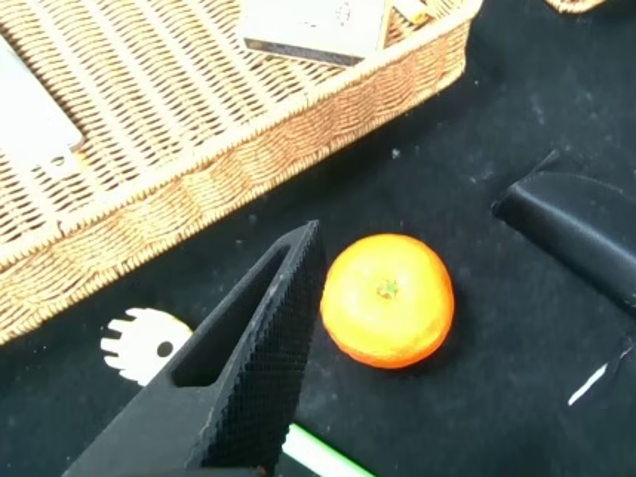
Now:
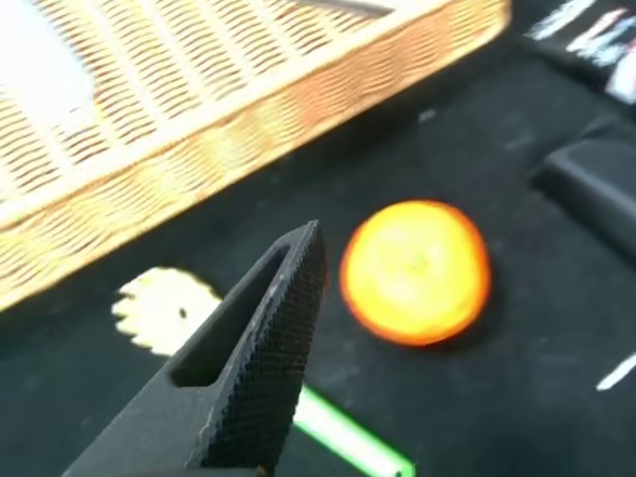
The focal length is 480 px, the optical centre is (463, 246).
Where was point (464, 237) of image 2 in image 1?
[433, 265]
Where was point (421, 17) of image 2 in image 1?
[389, 63]
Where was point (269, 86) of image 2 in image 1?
[247, 131]
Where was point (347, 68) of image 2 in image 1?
[319, 114]
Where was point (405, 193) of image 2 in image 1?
[374, 227]
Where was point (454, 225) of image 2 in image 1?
[423, 254]
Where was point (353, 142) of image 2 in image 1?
[326, 181]
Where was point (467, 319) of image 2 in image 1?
[437, 341]
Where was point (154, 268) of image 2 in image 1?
[134, 308]
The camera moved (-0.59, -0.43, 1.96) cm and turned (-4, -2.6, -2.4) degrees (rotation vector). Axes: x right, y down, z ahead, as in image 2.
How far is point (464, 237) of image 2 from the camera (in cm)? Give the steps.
Match in image 1: (433, 265)
Lens distortion: small
With the camera's turn undone = (433, 265) rotated by (4, 2.6, 2.4) degrees = (455, 231)
Disparity in x = 455 - 464 = -9 px, too small to triangulate
Depth by eye: about 24.4 cm
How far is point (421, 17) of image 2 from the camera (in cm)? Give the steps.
Match in image 1: (389, 63)
Lens distortion: small
With the camera's turn undone = (389, 63) rotated by (4, 2.6, 2.4) degrees = (418, 22)
Disparity in y = 22 - 17 = 5 px, too small to triangulate
Depth by eye: about 26.1 cm
